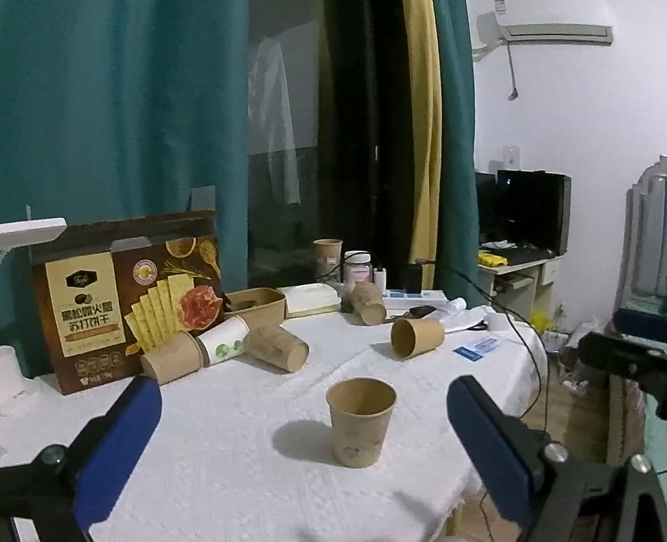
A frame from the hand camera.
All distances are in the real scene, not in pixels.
The direct distance between pixel <331, 383> and pixel <433, 505> works out to 26.6 centimetres.
Between pixel <331, 383> and pixel <90, 462>, the one more in the foreground is pixel <90, 462>.
Relative to the camera, pixel <564, 123> sits at a depth of 174.4 centimetres.
Pixel <296, 28> sits deeper in the scene than pixel <433, 505>, by 112.0 centimetres.
From pixel <90, 462> to pixel <296, 28> it is 181.8 centimetres.
